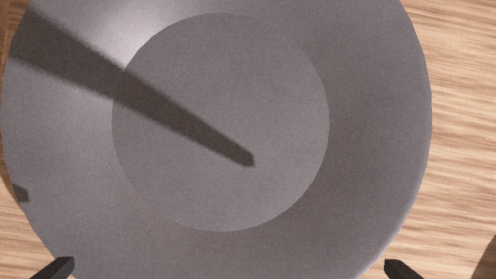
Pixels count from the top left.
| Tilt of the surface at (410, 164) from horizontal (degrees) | 26° |
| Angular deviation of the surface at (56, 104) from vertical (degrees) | 64° |
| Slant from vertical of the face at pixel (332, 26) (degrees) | 64° |
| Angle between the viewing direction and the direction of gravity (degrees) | 6° |
